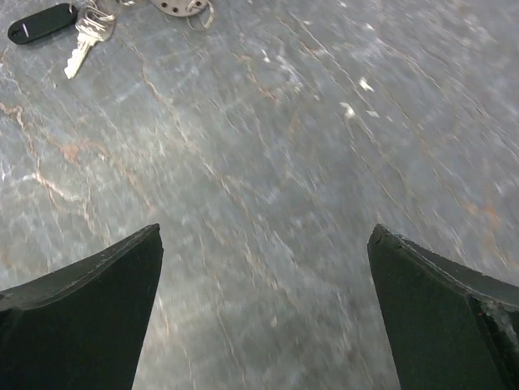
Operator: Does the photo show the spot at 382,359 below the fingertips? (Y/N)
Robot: Y
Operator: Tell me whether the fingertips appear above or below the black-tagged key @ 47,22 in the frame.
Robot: below
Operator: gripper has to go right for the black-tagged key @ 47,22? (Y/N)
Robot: N
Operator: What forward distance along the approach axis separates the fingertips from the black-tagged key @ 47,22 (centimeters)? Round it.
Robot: 17 centimeters
